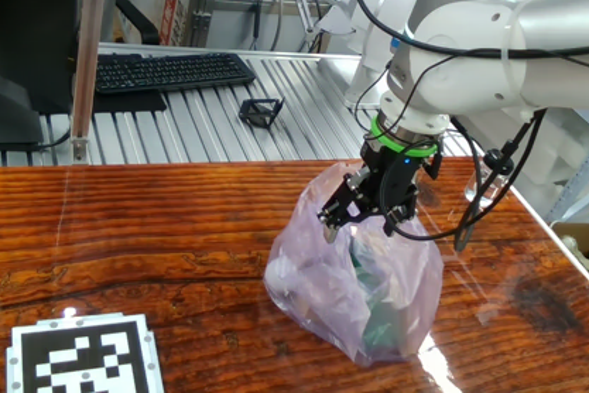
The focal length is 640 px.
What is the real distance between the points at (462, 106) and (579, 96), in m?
0.103
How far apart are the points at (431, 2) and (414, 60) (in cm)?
13.9
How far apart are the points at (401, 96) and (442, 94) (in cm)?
18.9
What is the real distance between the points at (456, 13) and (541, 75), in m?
0.094
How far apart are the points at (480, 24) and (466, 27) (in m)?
0.013
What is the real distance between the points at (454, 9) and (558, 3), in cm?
8.9
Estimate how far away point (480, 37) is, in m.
0.520
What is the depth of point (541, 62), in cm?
48.3
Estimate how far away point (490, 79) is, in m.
0.520
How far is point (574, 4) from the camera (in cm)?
47.0
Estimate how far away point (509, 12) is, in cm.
51.0
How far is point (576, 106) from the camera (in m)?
0.495
